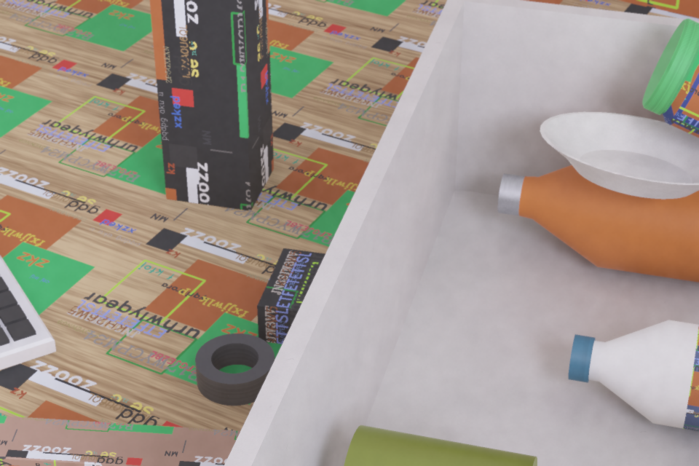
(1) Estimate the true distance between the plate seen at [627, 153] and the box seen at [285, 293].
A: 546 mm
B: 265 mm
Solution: B
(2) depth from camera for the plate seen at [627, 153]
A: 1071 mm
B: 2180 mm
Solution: A
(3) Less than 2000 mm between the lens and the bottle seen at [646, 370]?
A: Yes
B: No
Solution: A
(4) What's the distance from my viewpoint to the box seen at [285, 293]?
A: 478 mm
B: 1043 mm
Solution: B
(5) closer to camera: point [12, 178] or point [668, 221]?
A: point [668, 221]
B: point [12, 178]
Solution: A
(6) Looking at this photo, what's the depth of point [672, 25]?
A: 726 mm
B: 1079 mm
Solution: B
